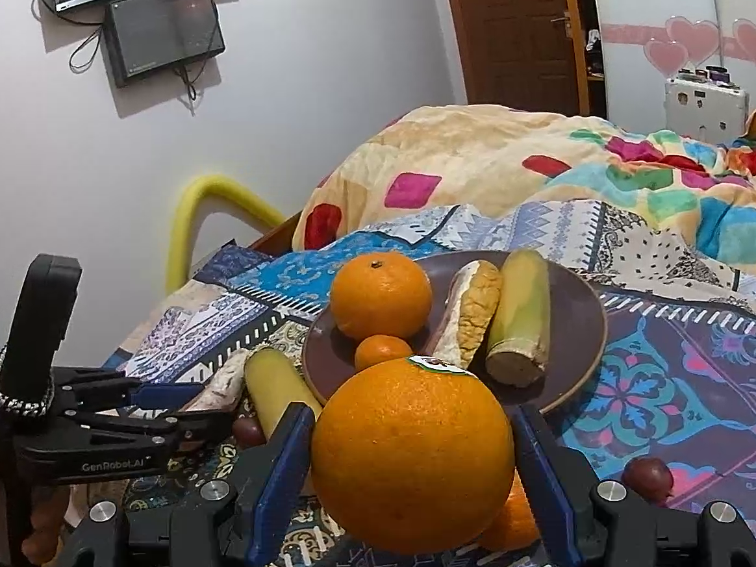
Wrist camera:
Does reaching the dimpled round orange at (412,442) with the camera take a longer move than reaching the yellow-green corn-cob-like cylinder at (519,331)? No.
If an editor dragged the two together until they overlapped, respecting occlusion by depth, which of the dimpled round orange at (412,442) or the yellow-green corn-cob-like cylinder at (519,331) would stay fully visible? The dimpled round orange.
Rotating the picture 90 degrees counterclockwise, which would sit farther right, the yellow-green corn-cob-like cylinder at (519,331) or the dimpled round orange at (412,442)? The dimpled round orange.
